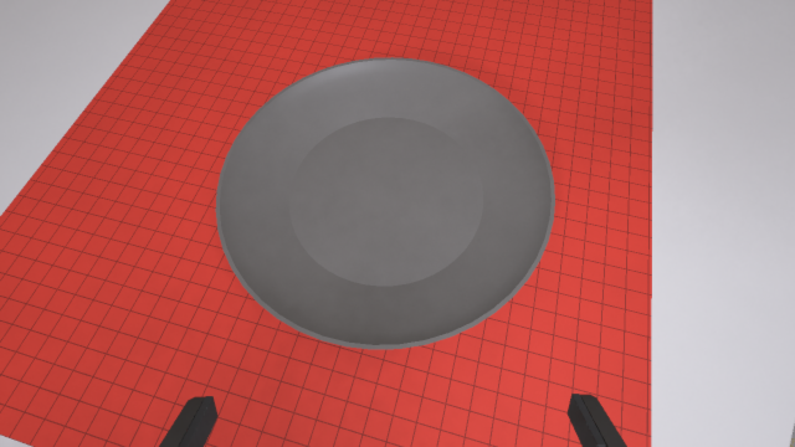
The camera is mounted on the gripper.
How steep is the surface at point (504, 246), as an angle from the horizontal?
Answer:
25 degrees.
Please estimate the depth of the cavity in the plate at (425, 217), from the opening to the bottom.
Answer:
2.1 cm.
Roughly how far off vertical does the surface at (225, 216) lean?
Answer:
54 degrees.
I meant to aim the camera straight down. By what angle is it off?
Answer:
26 degrees.
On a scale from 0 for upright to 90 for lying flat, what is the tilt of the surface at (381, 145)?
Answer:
90 degrees.
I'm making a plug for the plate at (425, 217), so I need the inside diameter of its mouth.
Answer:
22.0 cm.
